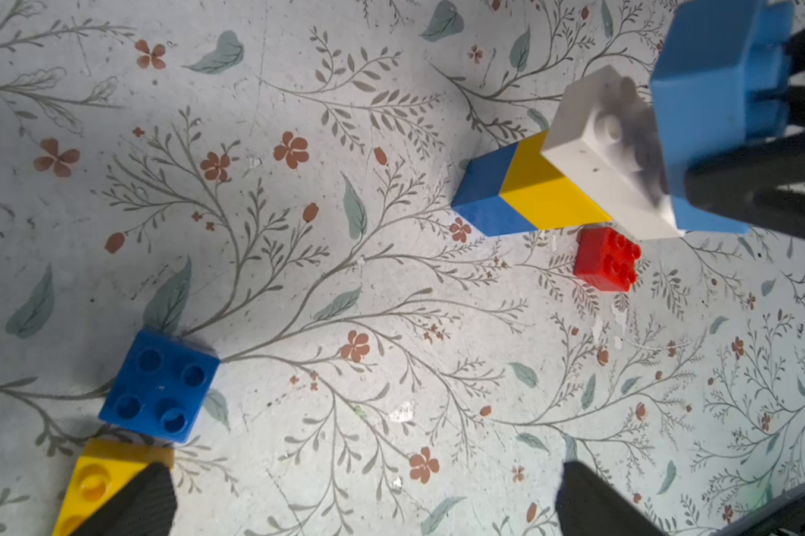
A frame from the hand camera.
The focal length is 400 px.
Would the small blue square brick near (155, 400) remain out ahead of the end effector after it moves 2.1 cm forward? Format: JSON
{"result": true}

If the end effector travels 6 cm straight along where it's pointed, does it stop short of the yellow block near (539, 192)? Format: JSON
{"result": true}

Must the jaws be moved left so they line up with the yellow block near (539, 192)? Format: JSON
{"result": false}

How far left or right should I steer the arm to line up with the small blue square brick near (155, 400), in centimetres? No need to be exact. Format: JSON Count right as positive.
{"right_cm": -8}

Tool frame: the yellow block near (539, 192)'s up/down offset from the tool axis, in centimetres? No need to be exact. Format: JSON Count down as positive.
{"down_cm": -3}

